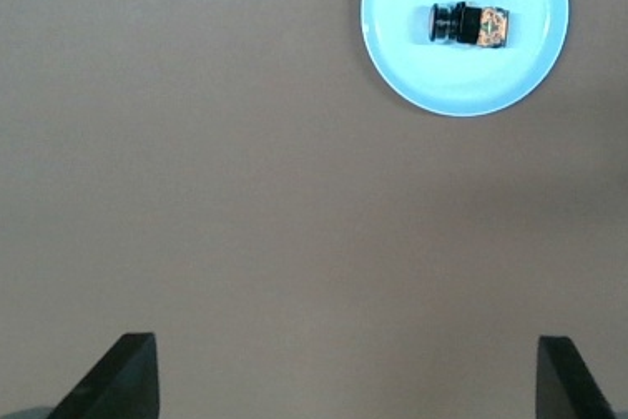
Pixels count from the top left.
Input: What's the camera's distance to the orange switch @ (471, 25)?
Output: Around 56.7 centimeters.
Input: Looking at the image, how far left or right of the fingertips is the orange switch @ (471, 25)?
Output: 8.3 centimeters right.
